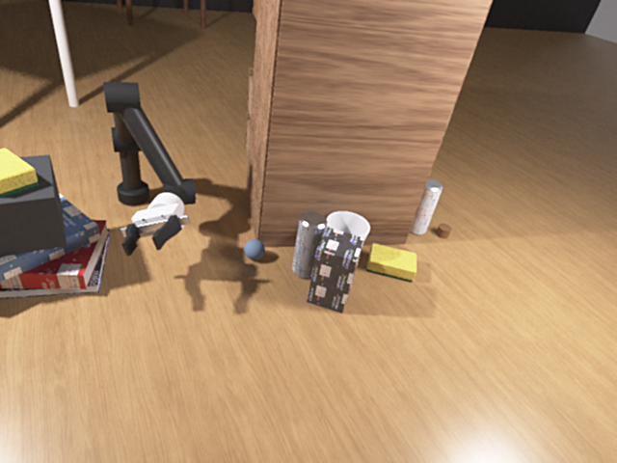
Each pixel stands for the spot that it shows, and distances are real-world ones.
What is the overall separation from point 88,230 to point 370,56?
58.2 cm

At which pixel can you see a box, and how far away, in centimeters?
(335, 269), 74.7 centimeters

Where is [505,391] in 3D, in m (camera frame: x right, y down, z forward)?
(0.331, 0.268, 0.714)

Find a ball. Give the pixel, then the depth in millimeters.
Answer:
(254, 249), 859 millimeters

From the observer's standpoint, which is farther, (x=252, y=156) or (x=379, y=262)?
(x=252, y=156)

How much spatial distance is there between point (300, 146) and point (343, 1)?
249mm

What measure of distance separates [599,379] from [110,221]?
3.298 ft

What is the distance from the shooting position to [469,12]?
70.6cm

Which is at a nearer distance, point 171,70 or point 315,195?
point 315,195

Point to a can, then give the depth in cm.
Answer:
(308, 243), 80.6 cm

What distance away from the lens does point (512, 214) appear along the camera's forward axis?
1.197 meters

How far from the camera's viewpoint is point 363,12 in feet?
2.204

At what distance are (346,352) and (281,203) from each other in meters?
0.320

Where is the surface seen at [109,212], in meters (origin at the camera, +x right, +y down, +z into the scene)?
(-0.442, -0.042, 0.943)

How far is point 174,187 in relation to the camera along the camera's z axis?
0.830 metres

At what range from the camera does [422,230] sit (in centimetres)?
103.6

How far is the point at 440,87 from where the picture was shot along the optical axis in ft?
2.553

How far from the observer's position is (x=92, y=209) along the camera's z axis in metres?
0.943

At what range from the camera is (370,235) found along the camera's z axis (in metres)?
0.968

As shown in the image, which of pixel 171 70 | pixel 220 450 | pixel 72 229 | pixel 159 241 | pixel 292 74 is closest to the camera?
pixel 220 450
